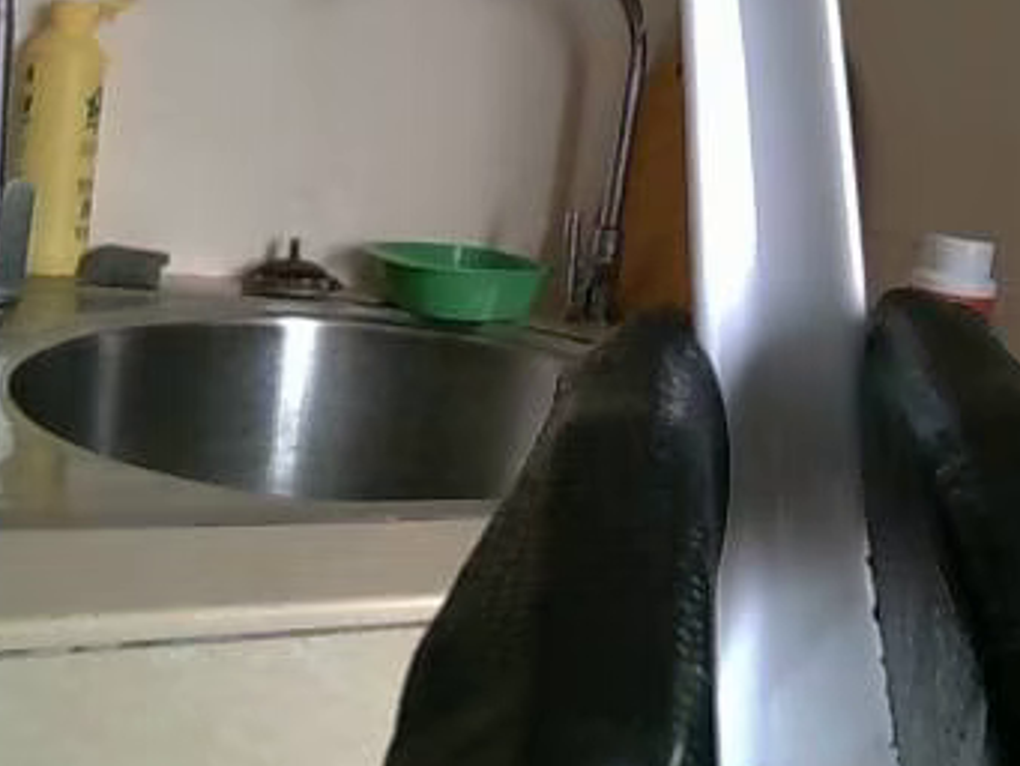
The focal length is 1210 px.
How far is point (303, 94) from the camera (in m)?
0.918
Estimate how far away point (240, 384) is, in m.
0.813
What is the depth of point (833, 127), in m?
0.107
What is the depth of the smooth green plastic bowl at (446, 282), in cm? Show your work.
Physical span: about 12.0 cm
Endpoints: (381, 282), (542, 282)
Span in the image = 542 - 381 = 161 px
Distance from the camera = focal length * physical span / span in the image = 1210 * 12.0 / 161 = 90.2 cm
